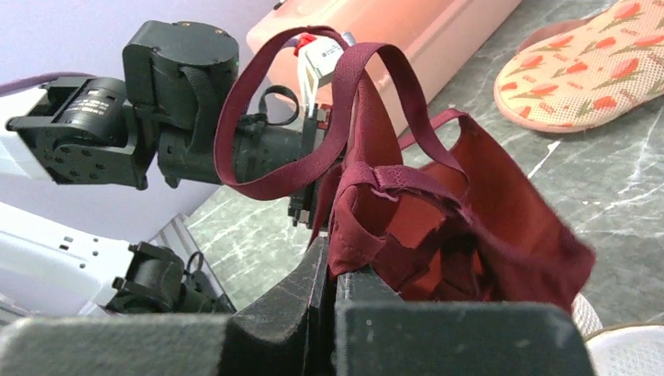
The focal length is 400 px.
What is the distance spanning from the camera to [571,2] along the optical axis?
60.6 cm

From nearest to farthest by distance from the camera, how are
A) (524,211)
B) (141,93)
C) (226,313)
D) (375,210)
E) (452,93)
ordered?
(375,210) < (524,211) < (141,93) < (226,313) < (452,93)

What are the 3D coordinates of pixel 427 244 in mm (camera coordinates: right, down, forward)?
(34, 20, 137)

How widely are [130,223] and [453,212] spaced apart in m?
0.762

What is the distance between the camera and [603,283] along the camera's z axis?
13.33 inches

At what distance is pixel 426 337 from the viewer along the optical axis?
31mm

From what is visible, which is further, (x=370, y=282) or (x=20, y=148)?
(x=20, y=148)

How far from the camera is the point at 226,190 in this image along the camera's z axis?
777mm

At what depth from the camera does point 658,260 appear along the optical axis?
0.327 metres

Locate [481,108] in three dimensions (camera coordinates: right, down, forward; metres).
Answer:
(0.215, -0.114, 0.561)

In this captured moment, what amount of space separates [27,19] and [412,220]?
0.681 meters

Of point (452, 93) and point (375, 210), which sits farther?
point (452, 93)

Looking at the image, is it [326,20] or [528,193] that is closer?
[528,193]

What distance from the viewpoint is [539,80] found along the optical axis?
0.475m

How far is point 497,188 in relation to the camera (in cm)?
18.0

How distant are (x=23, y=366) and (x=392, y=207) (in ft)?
0.337

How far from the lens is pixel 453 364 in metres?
0.030

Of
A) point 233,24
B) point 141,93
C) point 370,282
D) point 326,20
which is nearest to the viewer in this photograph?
point 370,282

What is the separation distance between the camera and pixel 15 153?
0.301m

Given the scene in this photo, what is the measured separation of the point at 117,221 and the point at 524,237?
2.472 ft

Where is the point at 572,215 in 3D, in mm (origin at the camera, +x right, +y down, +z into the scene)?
(249, 28, 394)

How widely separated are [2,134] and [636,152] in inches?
22.13

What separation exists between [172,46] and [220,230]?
0.480 metres
